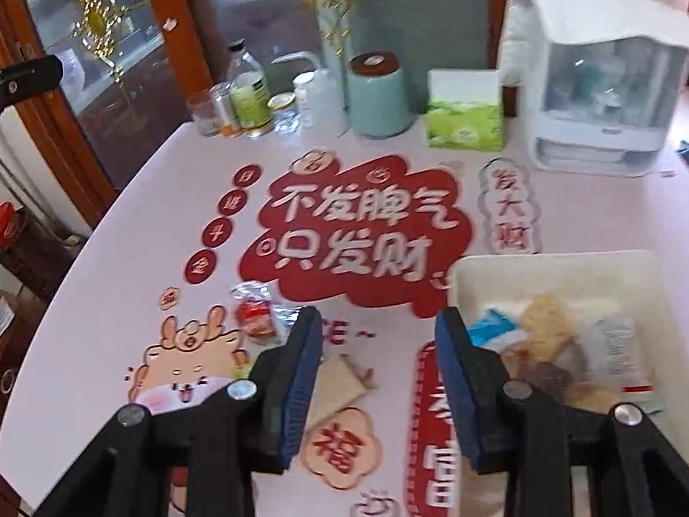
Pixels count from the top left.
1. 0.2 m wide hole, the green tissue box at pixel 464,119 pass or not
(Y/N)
Y.
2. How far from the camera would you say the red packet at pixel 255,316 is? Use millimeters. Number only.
417
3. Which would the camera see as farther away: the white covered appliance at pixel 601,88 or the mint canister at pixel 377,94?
mint canister
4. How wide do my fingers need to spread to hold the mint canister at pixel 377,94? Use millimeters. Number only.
102
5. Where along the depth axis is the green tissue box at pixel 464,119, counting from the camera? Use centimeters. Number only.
60.5
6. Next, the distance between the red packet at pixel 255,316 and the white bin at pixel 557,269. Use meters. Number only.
0.344
